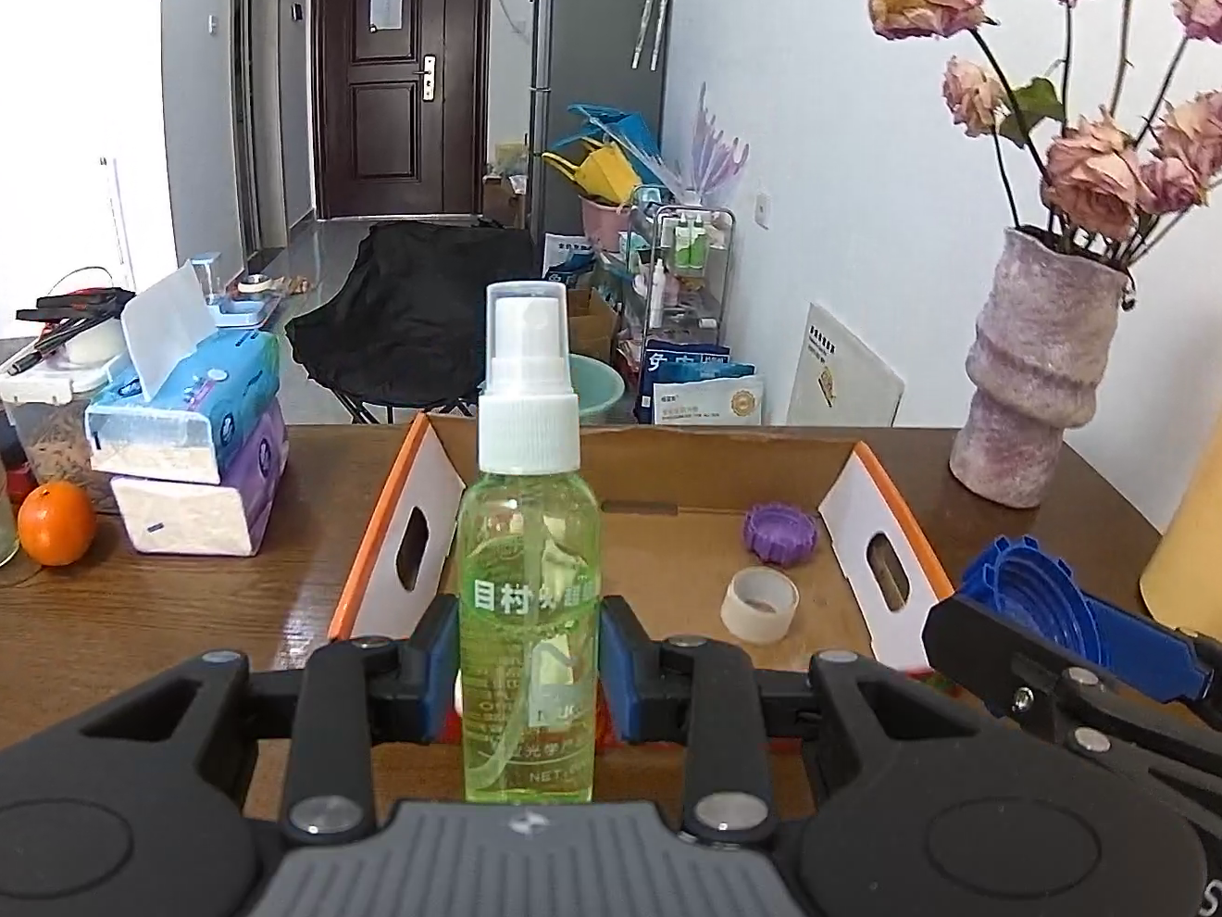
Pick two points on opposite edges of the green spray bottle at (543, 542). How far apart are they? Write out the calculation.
Physical size ≈ 2.9 cm
Opposite edges: (456, 542), (600, 542)
Apparent size = 600 - 456 = 144 px
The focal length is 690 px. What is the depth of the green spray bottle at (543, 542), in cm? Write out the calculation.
Depth = focal length · physical size / apparent size = 690 · 2.9 / 144 = 13.9 cm
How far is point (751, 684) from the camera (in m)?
0.088
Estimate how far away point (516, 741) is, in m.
0.131
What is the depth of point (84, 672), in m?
0.344
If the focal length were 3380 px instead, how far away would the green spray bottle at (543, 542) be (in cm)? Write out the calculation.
Depth = focal length · physical size / apparent size = 3380 · 2.9 / 144 = 68.1 cm
